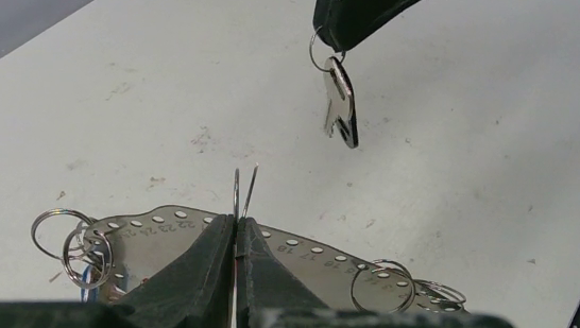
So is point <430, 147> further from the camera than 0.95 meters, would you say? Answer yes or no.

no

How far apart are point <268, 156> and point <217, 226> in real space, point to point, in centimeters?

about 33.0 centimeters

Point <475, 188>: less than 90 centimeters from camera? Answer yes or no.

yes

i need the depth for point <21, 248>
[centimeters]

about 40.4 centimeters

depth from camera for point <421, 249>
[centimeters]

about 38.1 centimeters

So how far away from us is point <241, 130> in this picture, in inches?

about 19.0 inches

